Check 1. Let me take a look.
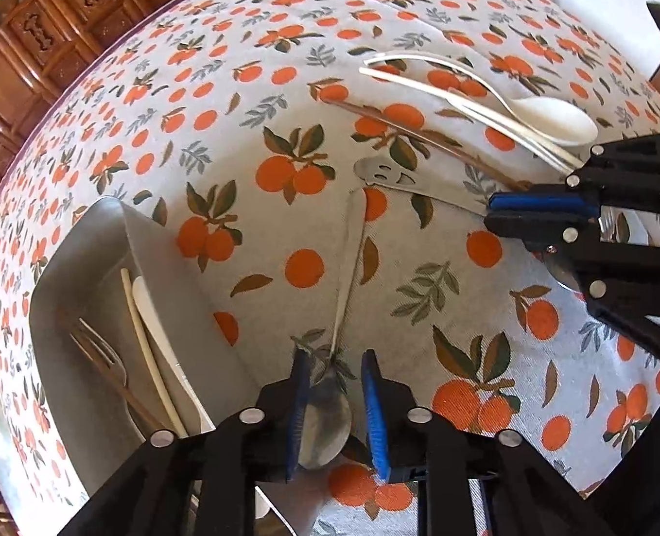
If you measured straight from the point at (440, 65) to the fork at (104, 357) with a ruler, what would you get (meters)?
0.327 m
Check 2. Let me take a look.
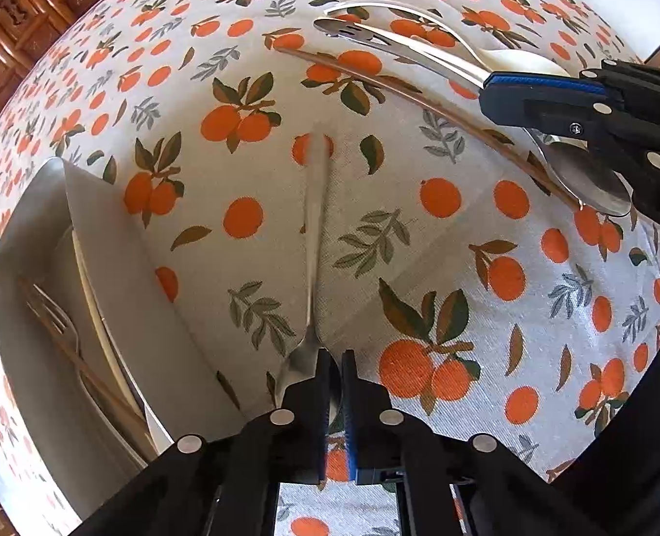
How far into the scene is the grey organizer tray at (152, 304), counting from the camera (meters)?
0.120 m
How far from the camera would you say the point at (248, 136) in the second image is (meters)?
0.148 m
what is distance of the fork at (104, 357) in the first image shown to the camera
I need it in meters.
0.158 m
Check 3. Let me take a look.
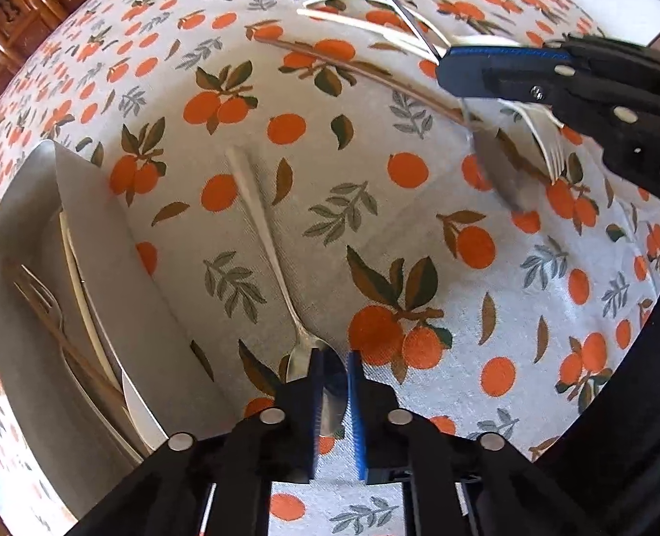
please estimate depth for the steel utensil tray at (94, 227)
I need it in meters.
0.108 m
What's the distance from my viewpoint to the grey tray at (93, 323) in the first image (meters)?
0.169 m
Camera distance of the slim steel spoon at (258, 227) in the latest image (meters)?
0.140 m
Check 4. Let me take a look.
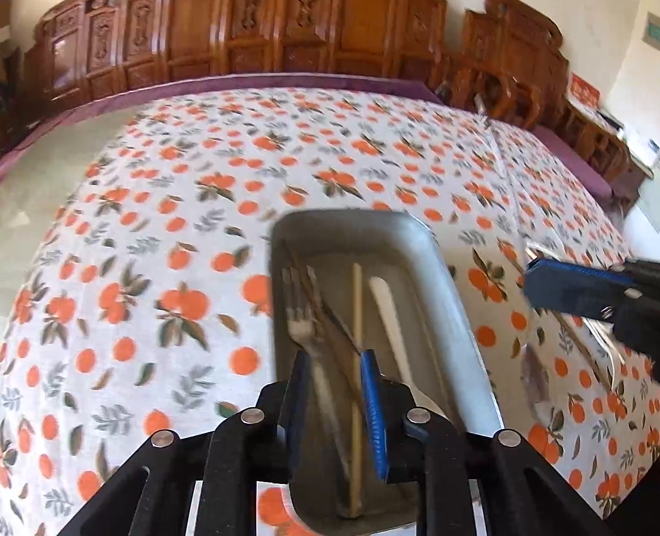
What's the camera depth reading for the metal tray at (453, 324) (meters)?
0.188 m
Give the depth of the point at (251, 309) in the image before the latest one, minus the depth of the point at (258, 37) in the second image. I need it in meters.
-0.024 m
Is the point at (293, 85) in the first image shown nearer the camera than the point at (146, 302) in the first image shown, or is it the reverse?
the point at (146, 302) in the first image shown
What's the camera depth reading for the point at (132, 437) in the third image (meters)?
0.129 m
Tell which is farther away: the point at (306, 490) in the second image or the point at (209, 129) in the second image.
the point at (209, 129) in the second image
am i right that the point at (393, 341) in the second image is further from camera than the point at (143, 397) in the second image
yep
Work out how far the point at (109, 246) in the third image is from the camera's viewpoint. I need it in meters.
0.114 m
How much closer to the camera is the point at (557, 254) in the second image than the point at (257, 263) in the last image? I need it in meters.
0.128 m
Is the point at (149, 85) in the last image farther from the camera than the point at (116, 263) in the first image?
yep
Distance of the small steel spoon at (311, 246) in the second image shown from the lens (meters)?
0.137 m
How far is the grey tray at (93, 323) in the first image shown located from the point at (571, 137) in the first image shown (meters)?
0.368 m
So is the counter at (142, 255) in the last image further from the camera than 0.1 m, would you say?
yep
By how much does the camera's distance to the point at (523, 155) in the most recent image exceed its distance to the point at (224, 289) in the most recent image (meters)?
0.281 m
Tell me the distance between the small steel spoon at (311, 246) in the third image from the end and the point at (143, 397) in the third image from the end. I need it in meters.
0.095 m
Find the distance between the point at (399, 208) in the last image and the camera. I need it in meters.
0.322 m
